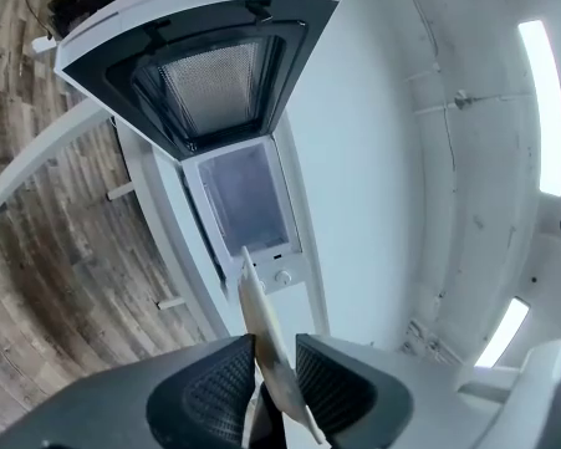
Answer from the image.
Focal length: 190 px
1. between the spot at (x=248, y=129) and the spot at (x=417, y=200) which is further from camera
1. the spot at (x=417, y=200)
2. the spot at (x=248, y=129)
1. the spot at (x=417, y=200)
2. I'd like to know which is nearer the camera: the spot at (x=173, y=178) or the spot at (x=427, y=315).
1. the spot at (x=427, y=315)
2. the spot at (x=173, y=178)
2. the spot at (x=173, y=178)
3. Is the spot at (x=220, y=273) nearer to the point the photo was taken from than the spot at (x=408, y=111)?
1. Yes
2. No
1. Yes
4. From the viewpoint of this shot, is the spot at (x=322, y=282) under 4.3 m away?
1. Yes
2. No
1. Yes
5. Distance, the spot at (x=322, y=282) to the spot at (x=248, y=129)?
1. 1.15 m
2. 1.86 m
2. 1.86 m
